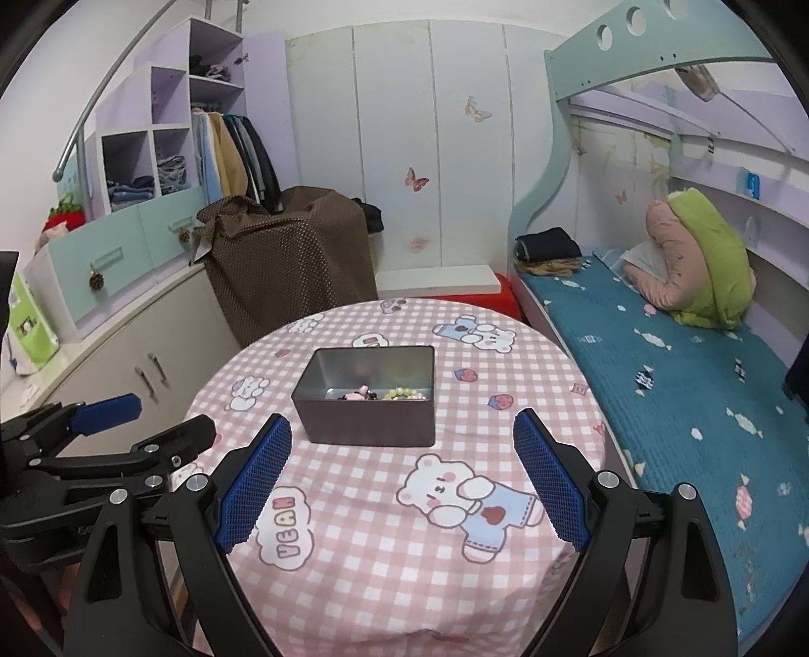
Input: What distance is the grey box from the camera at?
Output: 305 millimeters
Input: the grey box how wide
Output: 115 millimeters
